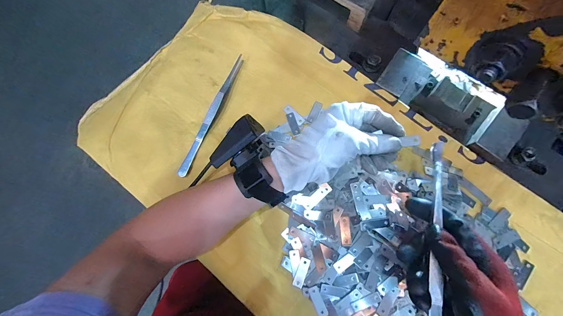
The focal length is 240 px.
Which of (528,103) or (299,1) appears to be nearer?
(528,103)

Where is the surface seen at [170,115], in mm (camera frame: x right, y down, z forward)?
(-159, -61, 346)

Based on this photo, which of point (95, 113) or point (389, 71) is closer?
point (389, 71)

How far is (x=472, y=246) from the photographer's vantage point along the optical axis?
0.724 feet

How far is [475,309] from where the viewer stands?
194mm

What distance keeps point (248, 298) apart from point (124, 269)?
14.4cm

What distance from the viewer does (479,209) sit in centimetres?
31.5

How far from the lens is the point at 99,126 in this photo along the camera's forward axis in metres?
0.371

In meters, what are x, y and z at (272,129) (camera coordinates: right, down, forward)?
(-0.014, -0.041, 0.354)

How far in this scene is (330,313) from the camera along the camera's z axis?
0.289m

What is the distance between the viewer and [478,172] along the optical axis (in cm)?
32.6

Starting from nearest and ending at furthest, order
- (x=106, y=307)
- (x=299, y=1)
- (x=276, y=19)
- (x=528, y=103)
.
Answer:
1. (x=528, y=103)
2. (x=106, y=307)
3. (x=276, y=19)
4. (x=299, y=1)

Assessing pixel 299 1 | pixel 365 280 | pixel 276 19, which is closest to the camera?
pixel 365 280

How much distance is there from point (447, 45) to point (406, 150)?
170mm

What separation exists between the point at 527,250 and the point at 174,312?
1.665 feet

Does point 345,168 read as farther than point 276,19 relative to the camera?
No

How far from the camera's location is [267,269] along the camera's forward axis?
298 millimetres

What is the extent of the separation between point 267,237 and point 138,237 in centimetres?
14.6

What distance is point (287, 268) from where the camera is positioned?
302mm

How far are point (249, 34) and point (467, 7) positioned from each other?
28.0 cm

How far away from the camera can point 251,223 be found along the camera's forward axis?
0.315 metres

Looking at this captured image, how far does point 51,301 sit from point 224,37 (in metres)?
0.359

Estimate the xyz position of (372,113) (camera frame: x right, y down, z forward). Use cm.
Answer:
(10.0, -4.9, 26.5)
